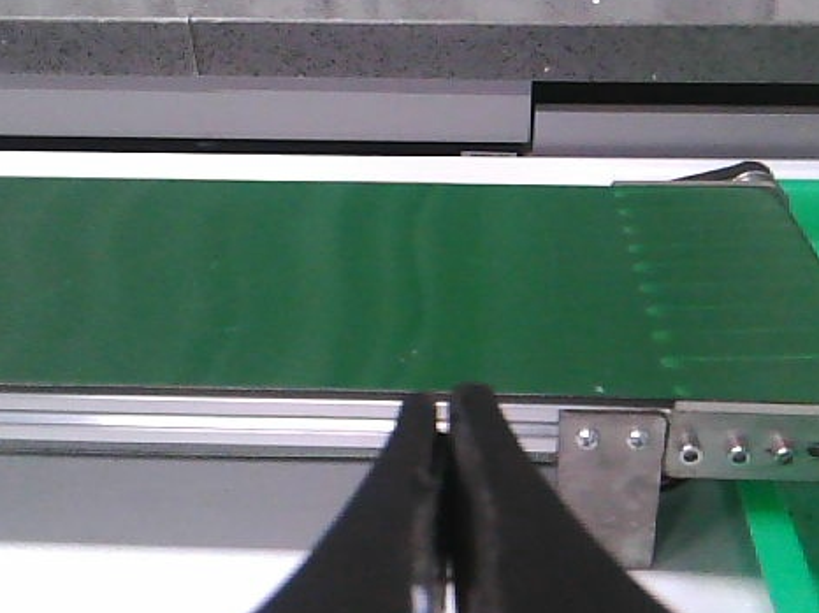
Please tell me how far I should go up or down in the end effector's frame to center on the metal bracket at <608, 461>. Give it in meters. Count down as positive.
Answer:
0.099
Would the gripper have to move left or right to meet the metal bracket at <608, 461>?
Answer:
right
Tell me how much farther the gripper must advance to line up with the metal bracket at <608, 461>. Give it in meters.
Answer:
0.137
